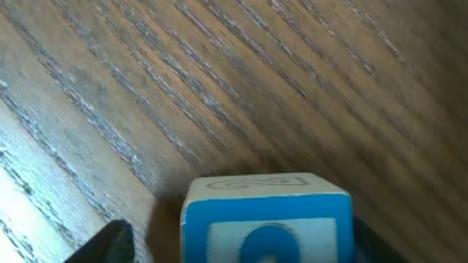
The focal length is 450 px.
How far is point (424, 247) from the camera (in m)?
0.109
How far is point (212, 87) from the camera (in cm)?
11.0
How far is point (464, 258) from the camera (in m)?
0.109
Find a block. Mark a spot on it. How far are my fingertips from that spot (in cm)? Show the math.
Where the fingertips would meet: pixel (227, 254), depth ≈ 9.5 cm
Block: pixel (265, 222), depth ≈ 7.8 cm
Ahead = object depth − fingertip depth = 7.8 − 9.5 = -1.7 cm
Right of the fingertips ≈ 0.7 cm
Down from the fingertips ≈ -1.2 cm
Distance = √(ahead² + right² + down²) = √((-1.7)² + 0.7² + (-1.2)²) = 2.2 cm
